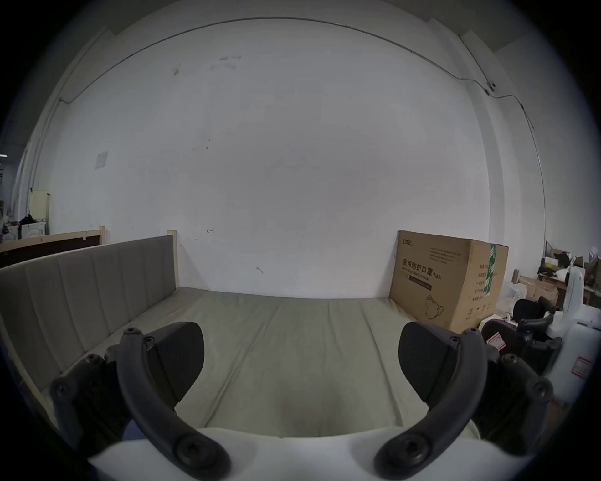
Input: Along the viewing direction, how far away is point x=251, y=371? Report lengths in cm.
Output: 45.7 cm
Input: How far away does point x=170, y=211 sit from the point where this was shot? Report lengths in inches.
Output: 39.2 in
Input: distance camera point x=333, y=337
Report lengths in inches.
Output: 27.2 in
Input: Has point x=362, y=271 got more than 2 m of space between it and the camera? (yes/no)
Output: no
